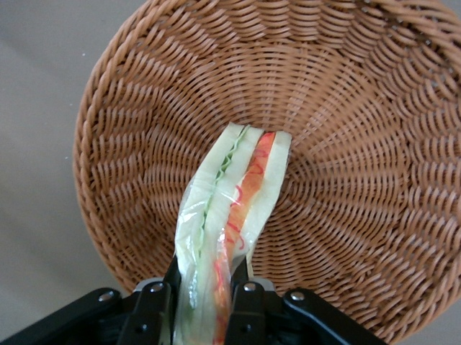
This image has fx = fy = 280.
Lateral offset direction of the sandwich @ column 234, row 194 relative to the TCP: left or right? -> right
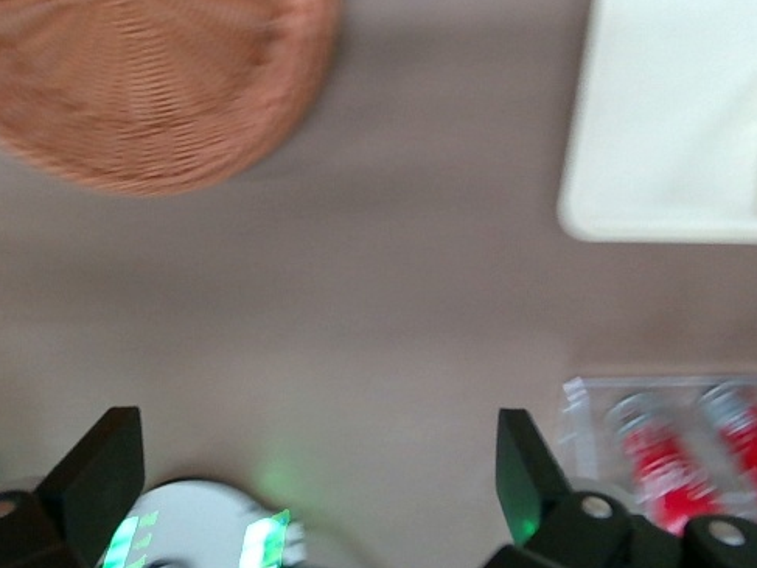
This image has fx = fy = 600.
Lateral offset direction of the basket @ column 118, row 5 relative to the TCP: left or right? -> left
